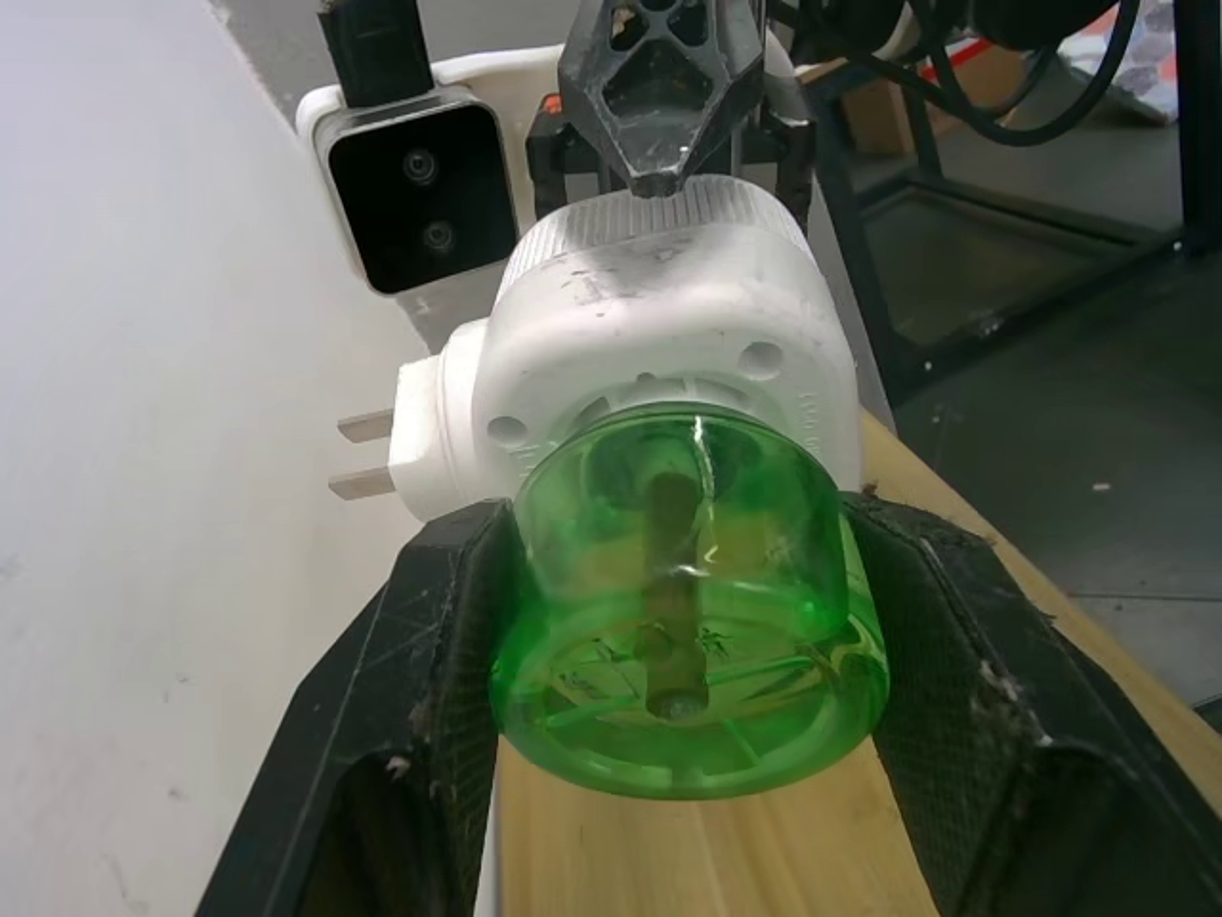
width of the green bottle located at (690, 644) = 3.8 centimeters
